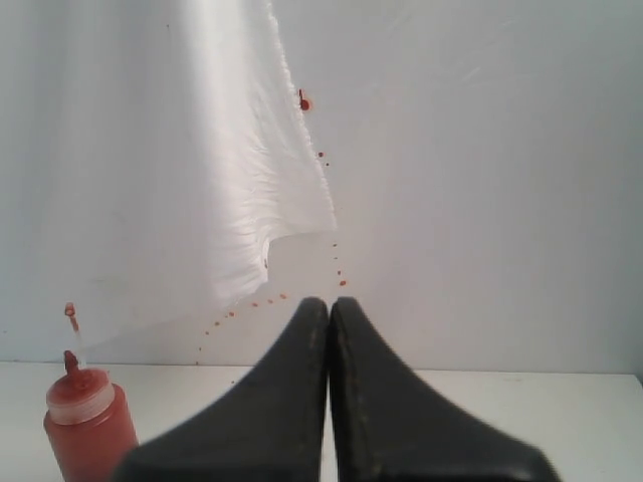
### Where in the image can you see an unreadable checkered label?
The camera can't see the unreadable checkered label from here.

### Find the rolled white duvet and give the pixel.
I'd need a view that shows the rolled white duvet, and this one doesn't.

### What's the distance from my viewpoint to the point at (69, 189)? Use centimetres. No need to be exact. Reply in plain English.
It's roughly 61 centimeters from the lens.

